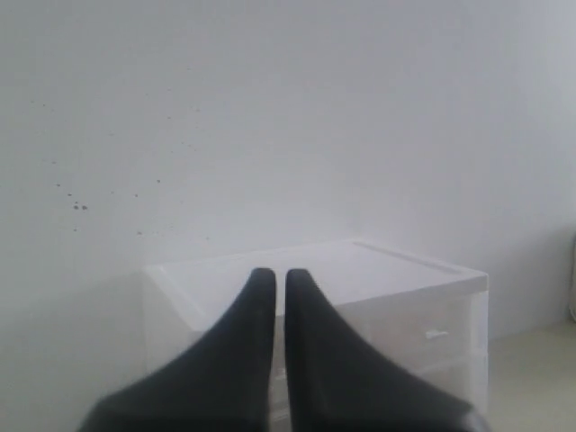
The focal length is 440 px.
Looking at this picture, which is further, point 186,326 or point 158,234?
point 158,234

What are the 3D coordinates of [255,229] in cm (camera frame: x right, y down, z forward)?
(-4.4, 4.7, 62.5)

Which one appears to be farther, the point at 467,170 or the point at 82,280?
the point at 467,170

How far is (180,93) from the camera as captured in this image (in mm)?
563

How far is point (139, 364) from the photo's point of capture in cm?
56.7

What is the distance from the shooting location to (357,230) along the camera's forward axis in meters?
0.697

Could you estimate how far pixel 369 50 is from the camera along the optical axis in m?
0.669

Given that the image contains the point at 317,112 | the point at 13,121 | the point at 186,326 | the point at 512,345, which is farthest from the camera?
the point at 512,345

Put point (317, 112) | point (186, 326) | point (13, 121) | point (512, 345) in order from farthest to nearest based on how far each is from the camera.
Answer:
point (512, 345)
point (317, 112)
point (13, 121)
point (186, 326)

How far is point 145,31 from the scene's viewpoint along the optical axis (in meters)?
0.537

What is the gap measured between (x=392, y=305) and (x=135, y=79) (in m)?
0.396

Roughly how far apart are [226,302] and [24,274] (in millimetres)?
254

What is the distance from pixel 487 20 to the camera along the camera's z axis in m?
0.757

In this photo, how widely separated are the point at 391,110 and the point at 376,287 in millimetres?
331

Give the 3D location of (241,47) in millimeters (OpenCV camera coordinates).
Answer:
(-59, -197, 588)

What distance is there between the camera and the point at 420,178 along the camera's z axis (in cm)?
73.7

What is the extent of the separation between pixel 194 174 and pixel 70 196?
14.8cm

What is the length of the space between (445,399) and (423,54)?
0.726 meters

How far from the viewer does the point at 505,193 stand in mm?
821

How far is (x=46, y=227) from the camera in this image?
0.518 meters

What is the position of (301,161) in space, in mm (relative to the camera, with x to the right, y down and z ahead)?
(22, -50, 644)

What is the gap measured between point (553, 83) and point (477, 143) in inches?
8.45
